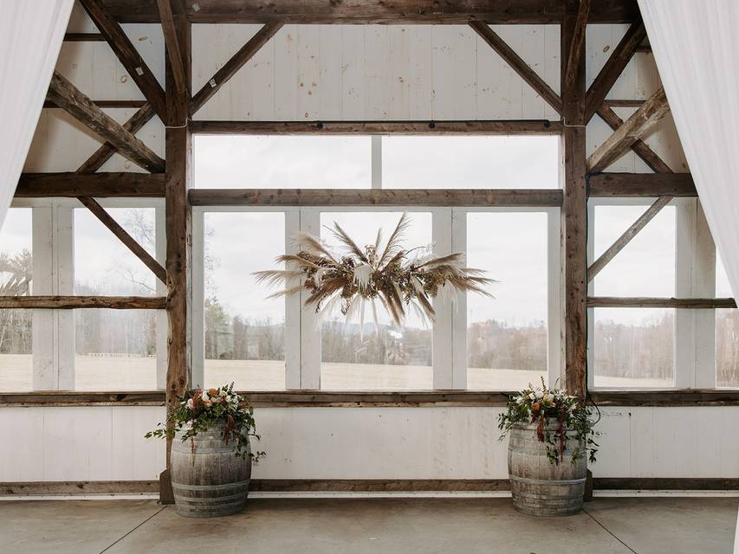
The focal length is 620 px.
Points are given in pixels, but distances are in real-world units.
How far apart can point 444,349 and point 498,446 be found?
3.34 ft

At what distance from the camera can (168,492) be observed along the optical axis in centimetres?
542

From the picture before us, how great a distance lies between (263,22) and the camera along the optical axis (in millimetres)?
5833

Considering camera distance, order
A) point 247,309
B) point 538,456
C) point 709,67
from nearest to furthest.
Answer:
point 709,67
point 538,456
point 247,309

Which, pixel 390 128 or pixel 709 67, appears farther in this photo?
pixel 390 128

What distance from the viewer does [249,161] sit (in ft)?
19.6

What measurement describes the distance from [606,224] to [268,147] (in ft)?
11.1

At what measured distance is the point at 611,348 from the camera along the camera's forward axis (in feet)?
19.5

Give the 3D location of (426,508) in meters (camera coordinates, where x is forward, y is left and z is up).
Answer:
(5.32, -0.49, -1.99)

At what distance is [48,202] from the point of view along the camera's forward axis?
5865 mm

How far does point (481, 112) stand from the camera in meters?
5.97

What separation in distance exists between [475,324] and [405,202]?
135 centimetres

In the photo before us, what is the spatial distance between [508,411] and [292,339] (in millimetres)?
2087

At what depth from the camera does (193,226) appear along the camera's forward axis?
19.3ft

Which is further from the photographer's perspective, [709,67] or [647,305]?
[647,305]

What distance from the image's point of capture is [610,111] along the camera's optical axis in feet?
19.4

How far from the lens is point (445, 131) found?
19.5 ft

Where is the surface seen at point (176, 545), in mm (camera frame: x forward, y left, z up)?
(4421, 1390, -1934)

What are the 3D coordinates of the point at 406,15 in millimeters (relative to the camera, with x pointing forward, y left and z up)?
(5713, -343, 2421)

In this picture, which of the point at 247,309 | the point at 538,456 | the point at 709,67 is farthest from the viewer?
the point at 247,309

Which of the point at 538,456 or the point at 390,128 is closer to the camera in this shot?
the point at 538,456

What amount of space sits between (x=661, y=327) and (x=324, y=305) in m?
3.23

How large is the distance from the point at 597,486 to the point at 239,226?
4.15 m
